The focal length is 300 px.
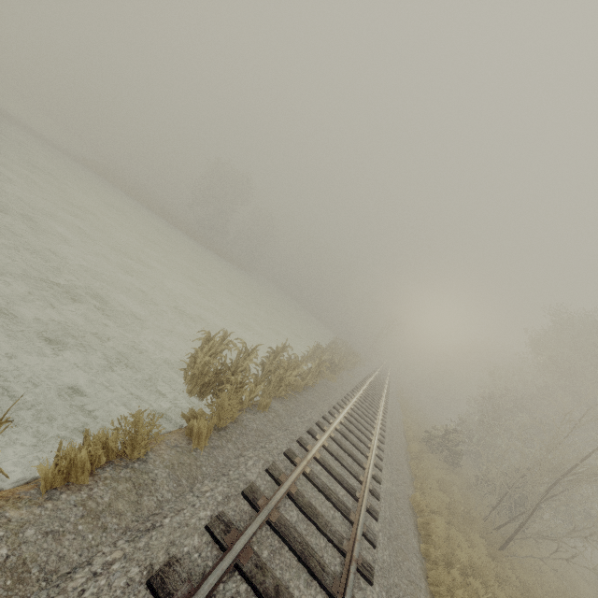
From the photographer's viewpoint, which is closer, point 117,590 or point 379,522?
point 117,590

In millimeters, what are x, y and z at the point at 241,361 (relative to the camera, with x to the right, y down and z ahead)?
(-1776, 1921, 9242)

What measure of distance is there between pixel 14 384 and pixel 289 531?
515cm

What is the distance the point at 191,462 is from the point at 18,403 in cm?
290

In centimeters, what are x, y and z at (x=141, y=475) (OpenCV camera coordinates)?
(-219, 246, 417)

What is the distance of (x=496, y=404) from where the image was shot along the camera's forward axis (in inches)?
898

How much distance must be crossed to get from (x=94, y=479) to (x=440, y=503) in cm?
1198

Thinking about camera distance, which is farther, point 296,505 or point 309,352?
point 309,352

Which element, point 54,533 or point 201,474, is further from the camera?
point 201,474

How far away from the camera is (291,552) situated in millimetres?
4488

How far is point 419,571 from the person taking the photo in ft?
21.7

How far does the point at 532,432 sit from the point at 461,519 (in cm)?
1328

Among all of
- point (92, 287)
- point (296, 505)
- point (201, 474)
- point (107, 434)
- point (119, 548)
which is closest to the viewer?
point (119, 548)

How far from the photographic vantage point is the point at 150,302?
39.5 feet

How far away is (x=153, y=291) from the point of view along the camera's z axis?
13.3 m

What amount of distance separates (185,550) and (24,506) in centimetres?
175

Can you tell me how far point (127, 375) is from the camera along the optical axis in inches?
282

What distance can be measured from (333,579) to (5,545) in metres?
4.14

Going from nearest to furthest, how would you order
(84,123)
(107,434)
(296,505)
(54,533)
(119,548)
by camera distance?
1. (54,533)
2. (119,548)
3. (107,434)
4. (296,505)
5. (84,123)

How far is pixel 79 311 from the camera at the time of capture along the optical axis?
813cm
